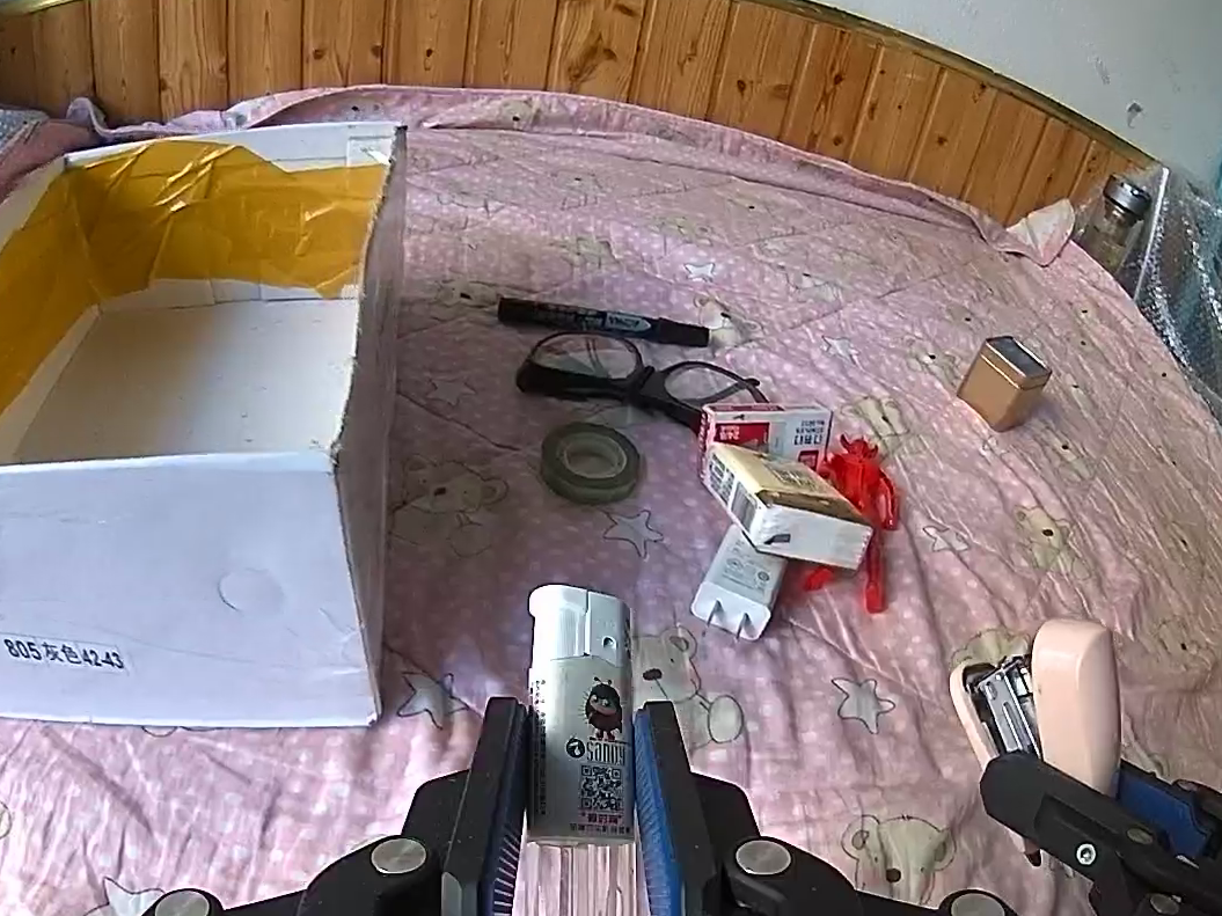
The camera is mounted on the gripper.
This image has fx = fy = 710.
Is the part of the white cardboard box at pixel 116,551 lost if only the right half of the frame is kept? yes
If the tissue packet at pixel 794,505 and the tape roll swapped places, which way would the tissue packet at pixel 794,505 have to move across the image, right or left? left
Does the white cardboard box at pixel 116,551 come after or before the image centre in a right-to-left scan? after
